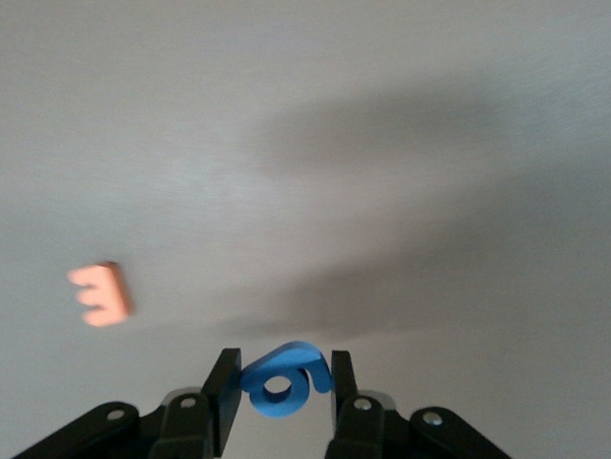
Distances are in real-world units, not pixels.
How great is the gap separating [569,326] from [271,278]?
16.1 cm

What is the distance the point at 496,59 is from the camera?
0.184 m

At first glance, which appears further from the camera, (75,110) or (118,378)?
(118,378)

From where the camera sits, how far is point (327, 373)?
14.4cm

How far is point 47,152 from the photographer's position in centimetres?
20.4

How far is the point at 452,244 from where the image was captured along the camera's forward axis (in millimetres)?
201

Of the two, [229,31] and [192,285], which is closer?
[229,31]

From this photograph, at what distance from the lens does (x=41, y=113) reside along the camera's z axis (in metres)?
0.201

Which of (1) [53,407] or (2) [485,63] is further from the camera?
(1) [53,407]

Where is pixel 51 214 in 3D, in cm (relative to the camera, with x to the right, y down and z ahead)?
(-13.6, -0.8, 21.0)

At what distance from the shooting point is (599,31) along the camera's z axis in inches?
7.07

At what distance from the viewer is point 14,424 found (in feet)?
0.773

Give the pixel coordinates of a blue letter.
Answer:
(283,379)

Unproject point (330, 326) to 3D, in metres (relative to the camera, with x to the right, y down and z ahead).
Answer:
(0.013, 0.053, 0.213)

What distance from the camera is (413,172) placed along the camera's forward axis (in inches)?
7.71

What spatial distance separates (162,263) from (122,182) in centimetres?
4.7

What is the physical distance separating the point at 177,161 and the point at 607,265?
0.745 ft
